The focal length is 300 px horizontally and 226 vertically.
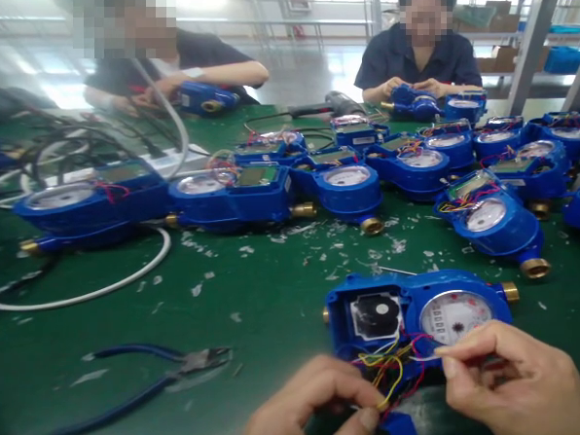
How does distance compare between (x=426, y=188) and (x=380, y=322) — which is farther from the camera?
(x=426, y=188)

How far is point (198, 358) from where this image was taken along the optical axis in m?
0.348

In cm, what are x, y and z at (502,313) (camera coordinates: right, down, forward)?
(15.9, 10.4, 20.2)

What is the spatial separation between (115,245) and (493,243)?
0.516 meters

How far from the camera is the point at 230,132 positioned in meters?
0.874

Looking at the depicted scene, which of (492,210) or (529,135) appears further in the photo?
(529,135)

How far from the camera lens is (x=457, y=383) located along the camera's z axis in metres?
0.156

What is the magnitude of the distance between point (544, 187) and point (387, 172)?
0.240 meters

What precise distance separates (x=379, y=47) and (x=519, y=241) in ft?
3.511

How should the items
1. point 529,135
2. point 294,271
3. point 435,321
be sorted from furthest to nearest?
point 529,135, point 294,271, point 435,321

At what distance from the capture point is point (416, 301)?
22.5cm

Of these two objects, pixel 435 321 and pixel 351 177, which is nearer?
pixel 435 321

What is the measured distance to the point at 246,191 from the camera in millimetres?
425

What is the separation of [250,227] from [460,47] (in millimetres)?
1092

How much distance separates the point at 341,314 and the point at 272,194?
0.227m

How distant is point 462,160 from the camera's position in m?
0.449

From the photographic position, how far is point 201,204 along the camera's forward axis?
1.480 feet

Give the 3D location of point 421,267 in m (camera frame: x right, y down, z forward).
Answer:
(0.160, 0.088, 0.363)

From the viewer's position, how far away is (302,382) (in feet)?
0.671

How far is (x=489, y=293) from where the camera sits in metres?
0.206

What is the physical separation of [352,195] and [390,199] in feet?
0.416

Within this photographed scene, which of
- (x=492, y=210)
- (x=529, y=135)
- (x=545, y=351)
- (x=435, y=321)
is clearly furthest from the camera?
(x=529, y=135)

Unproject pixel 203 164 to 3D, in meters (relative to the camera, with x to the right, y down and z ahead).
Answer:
(-0.160, -0.144, 0.714)
